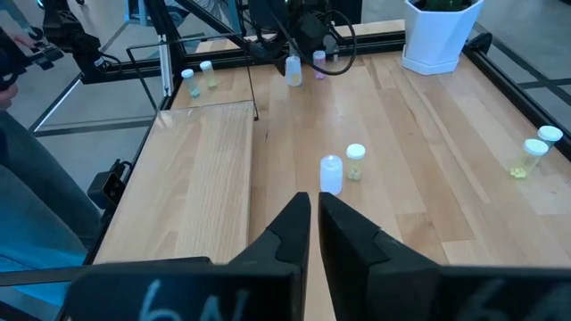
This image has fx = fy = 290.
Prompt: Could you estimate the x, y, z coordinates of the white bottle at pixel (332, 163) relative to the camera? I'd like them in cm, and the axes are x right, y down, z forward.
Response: (7.0, 0.7, 41.7)

